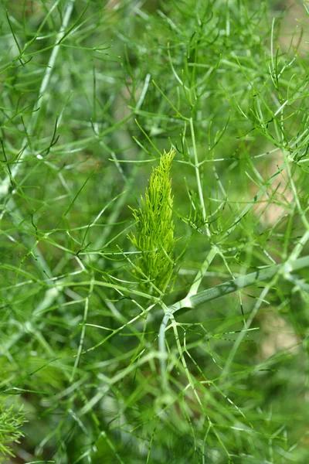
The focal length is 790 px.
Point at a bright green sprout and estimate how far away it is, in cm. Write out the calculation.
Pixel: (156, 229)
Edge pixels: (150, 288), (164, 151)
Apparent size = sqrt((164 - 150)^2 + (288 - 151)^2) = 138 px
True size ≈ 6.0 cm
Distance = focal length * true size / apparent size = 790 * 6.0 / 138 = 34.3 cm
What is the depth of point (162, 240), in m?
0.348
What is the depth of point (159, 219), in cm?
34.2
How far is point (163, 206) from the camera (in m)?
0.337
